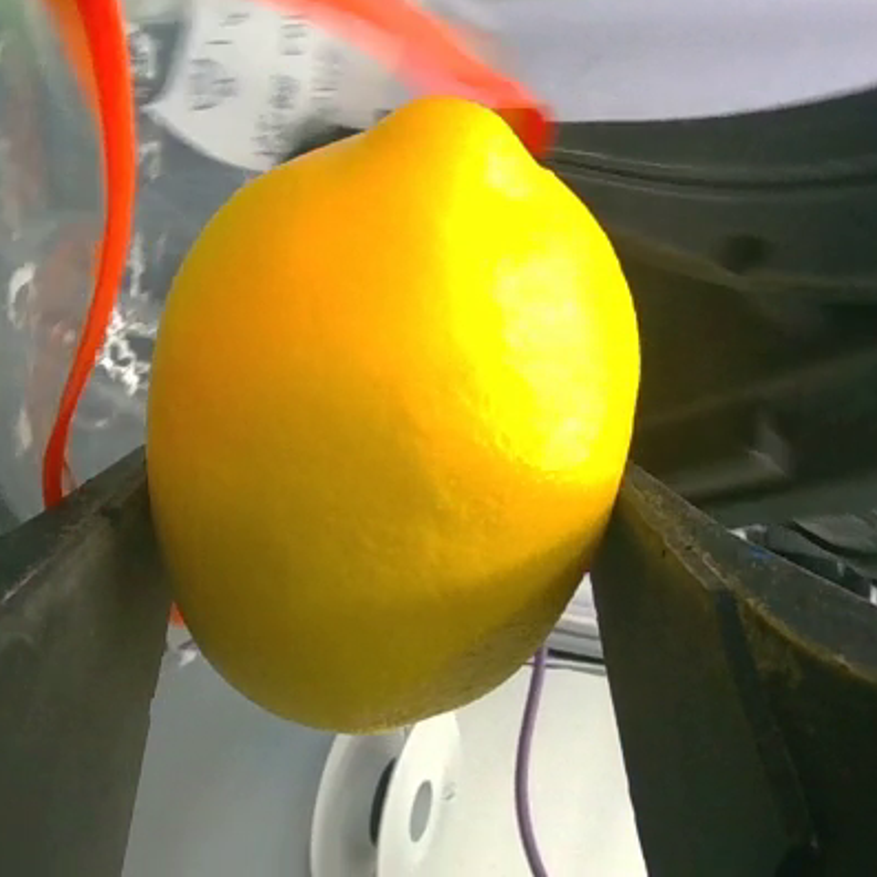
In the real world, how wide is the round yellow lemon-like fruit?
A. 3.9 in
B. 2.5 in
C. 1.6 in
B
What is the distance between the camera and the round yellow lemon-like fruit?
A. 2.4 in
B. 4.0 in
B
